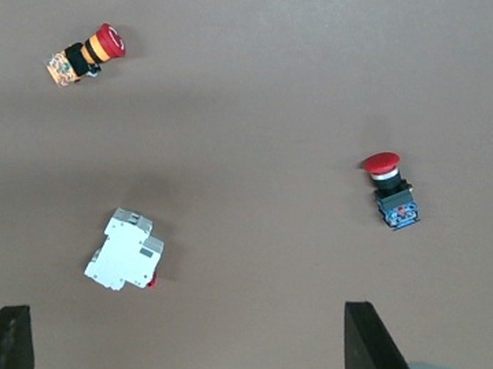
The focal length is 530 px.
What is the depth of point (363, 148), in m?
0.580
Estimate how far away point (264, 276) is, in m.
0.605
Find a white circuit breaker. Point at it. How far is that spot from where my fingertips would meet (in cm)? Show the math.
Where the fingertips would meet: at (188, 313), depth: about 16.4 cm
White circuit breaker: at (129, 255), depth: about 56.7 cm
Forward = object depth - fingertip depth = 56.7 - 16.4 = 40.3 cm
Right of the fingertips: about -8.9 cm
Down from the fingertips: about 8.5 cm
Total distance = sqrt(forward^2 + right^2 + down^2) = sqrt(40.3^2 + (-8.9)^2 + 8.5^2) = 42.1 cm
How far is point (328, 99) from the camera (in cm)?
57.3
